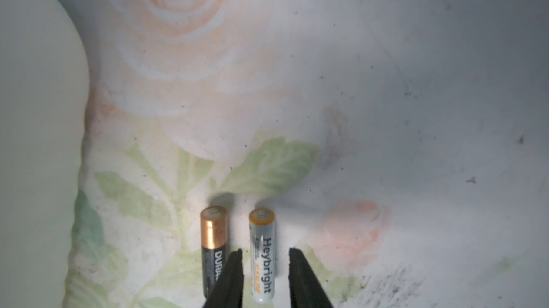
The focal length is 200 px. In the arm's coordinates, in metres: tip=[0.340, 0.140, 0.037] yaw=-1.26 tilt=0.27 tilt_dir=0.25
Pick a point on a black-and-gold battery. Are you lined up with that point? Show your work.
Black-and-gold battery: at (213, 238)
Going straight down, the gripper lands at: (260, 240)
Error right in the picture ≈ -0.024 m
Error up in the picture ≈ 0.001 m
Picture right, in the arm's axes = (cos(yaw), sin(yaw)) = (cos(-1.26), sin(-1.26)) = (0.306, -0.952)
Picture up, in the arm's axes = (-sin(yaw), cos(yaw)) = (0.952, 0.306)
Move = error right * picture right + error up * picture up = -0.024 * (0.306, -0.952) + 0.001 * (0.952, 0.306) = (-0.006, 0.023) m
New position = tip + move = (0.340, 0.140) + (-0.006, 0.023) = (0.334, 0.163) m
Distance to move = sqrt((-0.006)^2 + 0.023^2) = 0.024 m
Lined up (within 0.02 m)? 0.024 >= 0.02, so no
